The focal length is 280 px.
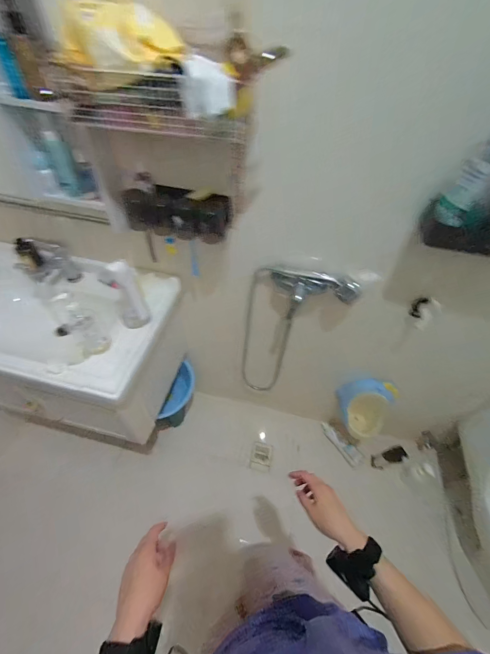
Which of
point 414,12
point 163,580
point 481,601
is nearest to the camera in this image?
point 163,580

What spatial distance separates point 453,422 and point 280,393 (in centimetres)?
76.3

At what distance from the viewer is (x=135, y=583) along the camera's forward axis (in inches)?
15.49

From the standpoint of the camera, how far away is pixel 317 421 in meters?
1.413

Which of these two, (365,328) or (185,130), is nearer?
(185,130)

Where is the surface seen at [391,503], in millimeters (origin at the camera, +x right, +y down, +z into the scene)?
(682, 826, 1276)

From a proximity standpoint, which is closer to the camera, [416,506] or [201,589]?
[201,589]

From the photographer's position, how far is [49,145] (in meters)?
0.675

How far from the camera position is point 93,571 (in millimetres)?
1129

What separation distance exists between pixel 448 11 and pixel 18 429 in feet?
6.022

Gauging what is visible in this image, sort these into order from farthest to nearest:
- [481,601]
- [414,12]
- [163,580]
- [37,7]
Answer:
[481,601]
[414,12]
[37,7]
[163,580]

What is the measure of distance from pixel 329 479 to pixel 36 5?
5.824ft

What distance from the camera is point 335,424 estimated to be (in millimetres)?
1374

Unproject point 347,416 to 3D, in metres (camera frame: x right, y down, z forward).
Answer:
(0.493, 0.432, 1.322)

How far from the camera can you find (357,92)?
68.8 cm

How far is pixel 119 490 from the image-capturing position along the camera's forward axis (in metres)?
1.285

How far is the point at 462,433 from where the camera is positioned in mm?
1138

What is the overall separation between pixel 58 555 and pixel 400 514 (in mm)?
1510

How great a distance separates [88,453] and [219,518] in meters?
0.684

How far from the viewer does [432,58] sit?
1.849 ft

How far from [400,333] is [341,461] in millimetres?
770

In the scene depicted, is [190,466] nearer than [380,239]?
No

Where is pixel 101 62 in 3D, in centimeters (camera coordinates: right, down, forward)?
(-23.8, -43.7, 46.7)
